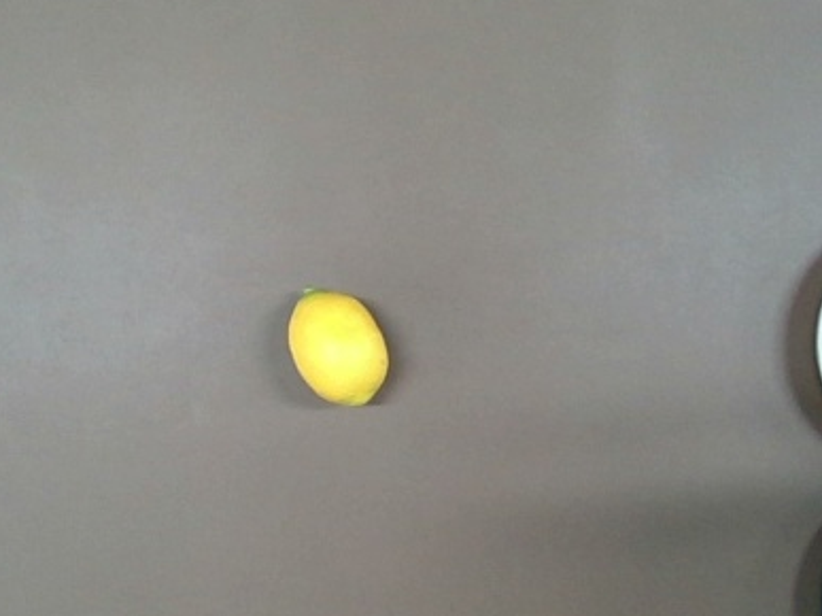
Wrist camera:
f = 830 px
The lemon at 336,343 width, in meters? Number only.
0.067
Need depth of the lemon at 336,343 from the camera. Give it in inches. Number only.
22.2
